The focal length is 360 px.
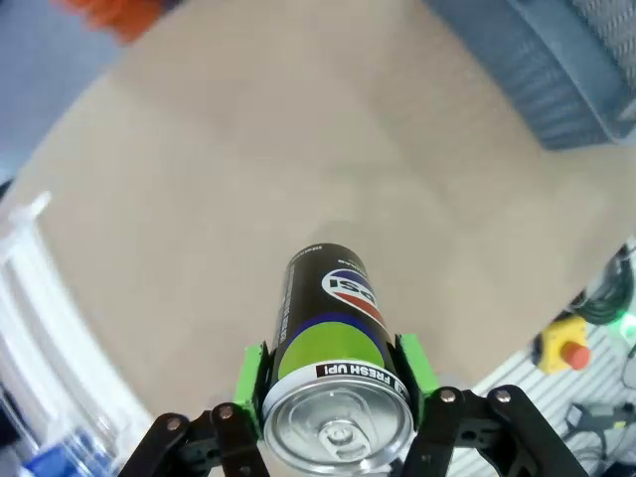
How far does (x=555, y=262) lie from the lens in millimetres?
366

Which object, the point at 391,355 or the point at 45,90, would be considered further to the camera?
the point at 45,90

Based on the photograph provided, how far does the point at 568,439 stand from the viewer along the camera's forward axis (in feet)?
1.728

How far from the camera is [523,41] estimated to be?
0.835 ft

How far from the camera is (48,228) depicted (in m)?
0.383

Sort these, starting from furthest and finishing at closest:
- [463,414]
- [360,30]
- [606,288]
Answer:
[606,288] > [360,30] > [463,414]

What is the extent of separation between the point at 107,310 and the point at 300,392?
0.387 meters

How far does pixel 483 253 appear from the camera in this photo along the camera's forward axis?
0.369 metres

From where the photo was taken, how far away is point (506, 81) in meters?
0.331

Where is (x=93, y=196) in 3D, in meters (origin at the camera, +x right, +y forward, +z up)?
(-0.286, 0.377, 0.076)

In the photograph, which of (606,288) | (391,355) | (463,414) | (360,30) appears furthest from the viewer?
(606,288)

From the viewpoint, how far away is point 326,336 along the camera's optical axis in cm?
12.3

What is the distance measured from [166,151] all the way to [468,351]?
412 millimetres

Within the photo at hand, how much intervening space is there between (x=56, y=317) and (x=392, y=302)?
437 mm

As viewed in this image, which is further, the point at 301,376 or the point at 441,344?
the point at 441,344

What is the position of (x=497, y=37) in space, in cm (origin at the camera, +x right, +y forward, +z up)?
(17.4, 28.6, 22.2)

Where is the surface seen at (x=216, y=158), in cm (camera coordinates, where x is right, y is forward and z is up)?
(-11.9, 37.0, 10.8)

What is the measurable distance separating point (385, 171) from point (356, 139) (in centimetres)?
4.6

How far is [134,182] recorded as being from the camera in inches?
14.75

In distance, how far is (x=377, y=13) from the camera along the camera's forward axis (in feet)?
1.159

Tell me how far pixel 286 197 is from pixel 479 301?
0.240m

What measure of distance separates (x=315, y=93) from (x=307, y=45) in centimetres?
6.4

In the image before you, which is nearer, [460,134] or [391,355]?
[391,355]
